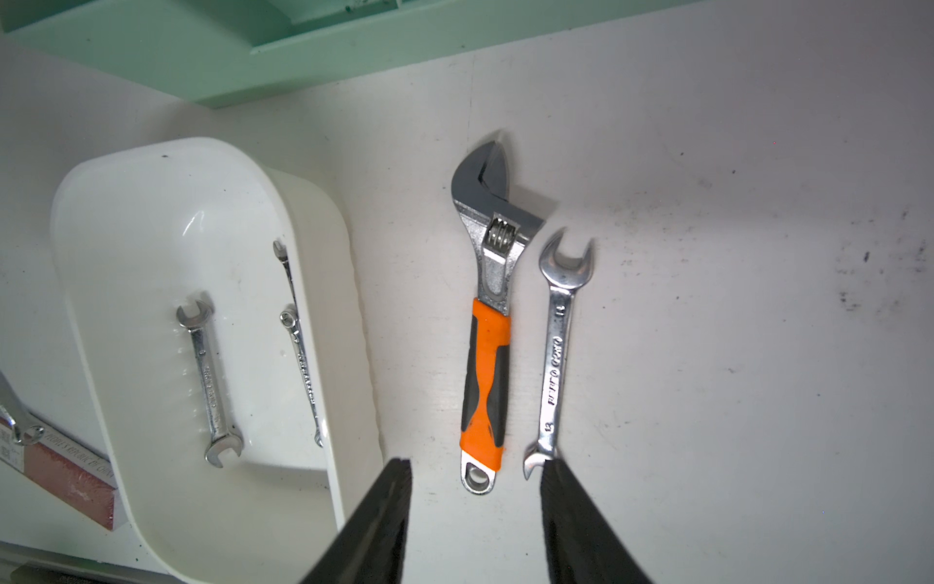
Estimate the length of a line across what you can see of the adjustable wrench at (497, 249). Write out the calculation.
Actual size ≈ 16.1 cm
Opposite edges: (494, 141), (504, 437)
Apparent size = √((504 − 494)² + (437 − 141)²) = 296 px
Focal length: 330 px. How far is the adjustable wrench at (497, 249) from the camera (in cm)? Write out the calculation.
Depth = focal length × actual size / apparent size = 330 × 16.1 / 296 = 17.9 cm
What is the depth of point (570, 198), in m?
0.180
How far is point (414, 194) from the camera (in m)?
0.198
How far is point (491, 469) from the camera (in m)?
0.205
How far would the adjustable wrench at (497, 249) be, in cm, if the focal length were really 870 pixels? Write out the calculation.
Depth = focal length × actual size / apparent size = 870 × 16.1 / 296 = 47.3 cm
